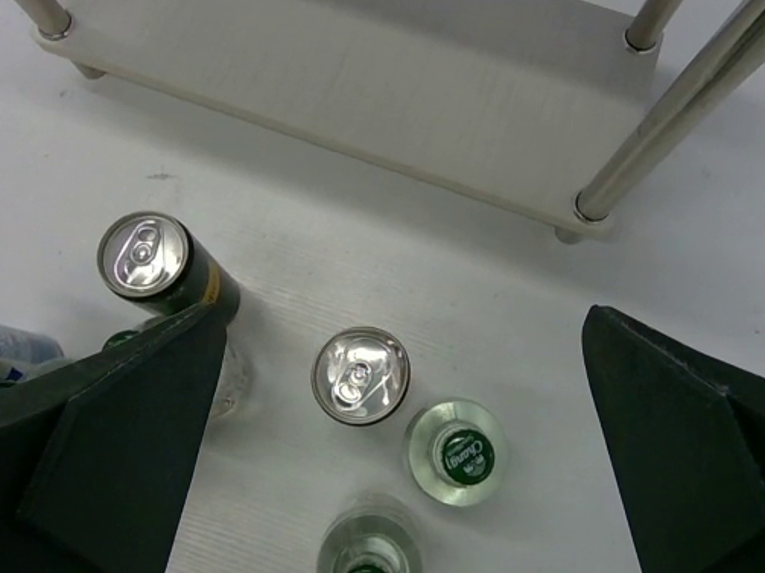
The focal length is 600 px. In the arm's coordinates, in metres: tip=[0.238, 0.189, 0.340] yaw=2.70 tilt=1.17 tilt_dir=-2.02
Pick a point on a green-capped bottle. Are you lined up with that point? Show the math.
Green-capped bottle: pixel (455, 440)
Where the gripper would land if lowered straight down: (400, 378)
Gap right in the image ≈ 0.028 m
Gap up in the image ≈ -0.032 m
Image right, in the arm's axes = (cos(yaw), sin(yaw)) = (cos(2.70), sin(2.70)) = (-0.904, 0.427)
Image up, in the arm's axes = (-sin(yaw), cos(yaw)) = (-0.427, -0.904)
Move = gap right * image right + gap up * image up = 0.028 * (-0.904, 0.427) + (-0.032) * (-0.427, -0.904) = (-0.012, 0.041) m
Goal = tip + move = (0.238, 0.189) + (-0.012, 0.041) = (0.226, 0.230) m
Distance to move = sqrt((-0.012)^2 + 0.041^2) = 0.043 m
Lined up (within 0.02 m)? 0.043 >= 0.02, so no
